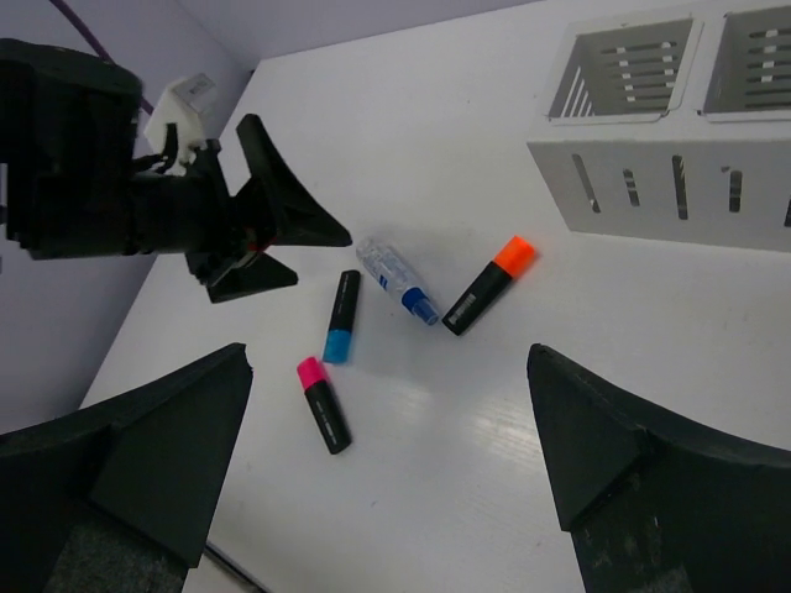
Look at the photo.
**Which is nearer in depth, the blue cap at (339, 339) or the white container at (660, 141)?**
I'd say the white container.

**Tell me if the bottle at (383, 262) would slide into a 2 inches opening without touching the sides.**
Yep

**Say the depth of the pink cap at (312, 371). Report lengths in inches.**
Its depth is about 19.7 inches.

